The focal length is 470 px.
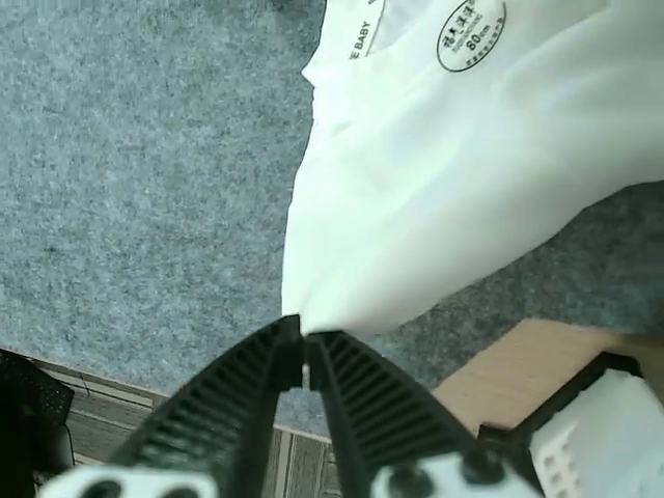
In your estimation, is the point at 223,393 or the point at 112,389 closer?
the point at 223,393

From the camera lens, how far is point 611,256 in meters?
0.201

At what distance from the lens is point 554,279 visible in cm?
20.9

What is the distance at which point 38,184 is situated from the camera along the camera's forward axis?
0.922ft

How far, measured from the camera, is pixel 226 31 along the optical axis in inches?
9.01

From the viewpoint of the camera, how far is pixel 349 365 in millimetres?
109

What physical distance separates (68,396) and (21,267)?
4.218 ft

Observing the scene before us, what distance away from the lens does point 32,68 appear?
0.866 feet

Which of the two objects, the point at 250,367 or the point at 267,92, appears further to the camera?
the point at 267,92

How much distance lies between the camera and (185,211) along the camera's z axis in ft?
0.845

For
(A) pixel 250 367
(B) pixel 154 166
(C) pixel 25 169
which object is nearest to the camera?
(A) pixel 250 367

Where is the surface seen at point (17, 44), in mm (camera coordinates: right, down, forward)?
(-177, -117, 263)

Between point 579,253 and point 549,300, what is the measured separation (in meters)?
0.024

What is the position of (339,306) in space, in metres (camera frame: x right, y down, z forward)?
(0.003, 0.016, 0.135)

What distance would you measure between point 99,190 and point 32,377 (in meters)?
1.333

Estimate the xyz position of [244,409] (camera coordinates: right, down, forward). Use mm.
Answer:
(-17, 32, 94)

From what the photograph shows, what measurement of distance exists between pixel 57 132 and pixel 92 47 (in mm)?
54

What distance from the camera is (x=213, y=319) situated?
26.8cm

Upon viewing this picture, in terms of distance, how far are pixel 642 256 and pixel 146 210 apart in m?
0.245

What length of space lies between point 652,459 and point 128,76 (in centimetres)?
30.4

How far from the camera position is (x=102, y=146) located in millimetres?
263

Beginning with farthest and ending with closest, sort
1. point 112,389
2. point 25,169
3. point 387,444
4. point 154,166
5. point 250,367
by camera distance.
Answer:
point 112,389
point 25,169
point 154,166
point 250,367
point 387,444

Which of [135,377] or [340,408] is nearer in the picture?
[340,408]
